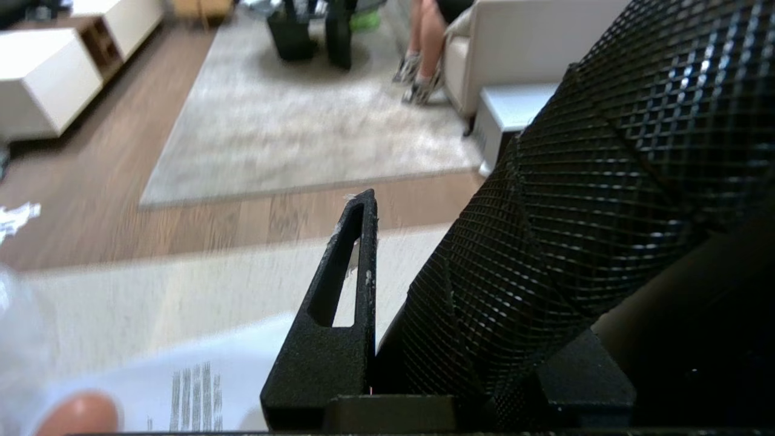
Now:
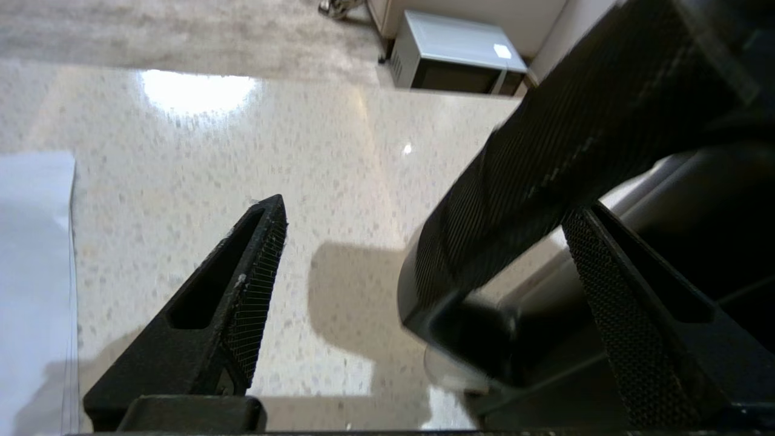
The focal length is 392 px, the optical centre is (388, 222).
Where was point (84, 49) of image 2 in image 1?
[227, 173]
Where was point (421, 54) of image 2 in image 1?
[504, 127]
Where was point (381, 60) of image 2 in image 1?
[465, 134]
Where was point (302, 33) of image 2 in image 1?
[391, 123]
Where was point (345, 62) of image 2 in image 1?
[432, 141]
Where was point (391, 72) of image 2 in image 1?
[476, 143]
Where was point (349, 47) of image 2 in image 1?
[434, 127]
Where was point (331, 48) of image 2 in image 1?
[418, 132]
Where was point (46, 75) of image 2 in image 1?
[269, 258]
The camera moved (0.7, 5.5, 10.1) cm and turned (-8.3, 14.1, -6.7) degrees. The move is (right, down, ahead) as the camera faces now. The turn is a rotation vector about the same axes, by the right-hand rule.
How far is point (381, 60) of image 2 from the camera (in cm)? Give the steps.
Same point in image 1: (465, 134)
Lens distortion: small
With the camera's turn undone = (465, 134) rotated by (8.3, -14.1, 6.7) degrees = (382, 79)
Shift in y = 79 - 60 = 19 px
Pixels from centre = 79 - 222 = -143 px
Depth = (focal length × move down - pixels from centre × move ahead) / shift = (392 × 5.5 - (-143) × 10.1) / 19 = (2156 - (-1444.3)) / 19 = 3600.3 / 19 = 189.5 cm
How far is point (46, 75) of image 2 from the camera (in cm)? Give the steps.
Same point in image 1: (269, 258)
Lens distortion: small
With the camera's turn undone = (269, 258) rotated by (8.3, -14.1, 6.7) degrees = (152, 180)
Shift in x = 152 - 46 = 106 px
Pixels from centre = 152 - 388 = -236 px
Depth = (focal length × move right - pixels from centre × move ahead) / shift = (392 × 0.7 - (-236) × 10.1) / 106 = (274.4 - (-2383.6)) / 106 = 2658 / 106 = 25.1 cm
